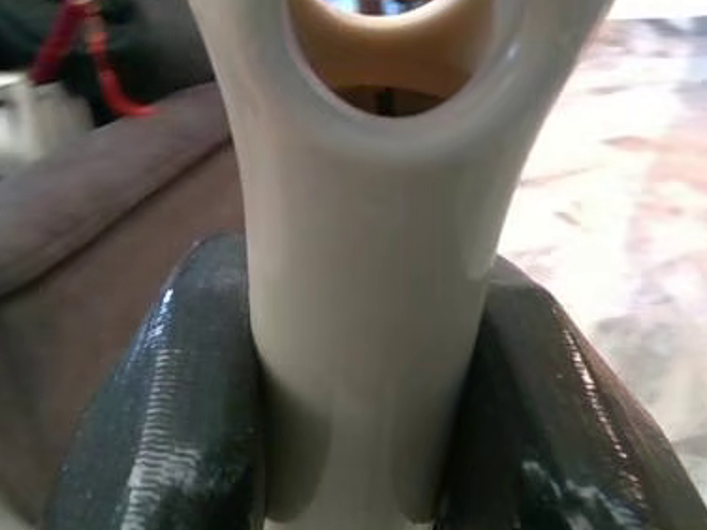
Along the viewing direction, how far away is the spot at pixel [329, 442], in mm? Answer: About 72 millimetres.
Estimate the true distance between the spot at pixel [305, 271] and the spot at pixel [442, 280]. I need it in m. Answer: About 0.011 metres.
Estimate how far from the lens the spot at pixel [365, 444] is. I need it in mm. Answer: About 72 millimetres.
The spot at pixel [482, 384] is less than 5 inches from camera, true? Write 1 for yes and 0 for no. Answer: 1
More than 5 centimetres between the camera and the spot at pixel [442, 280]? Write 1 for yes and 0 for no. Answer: 1
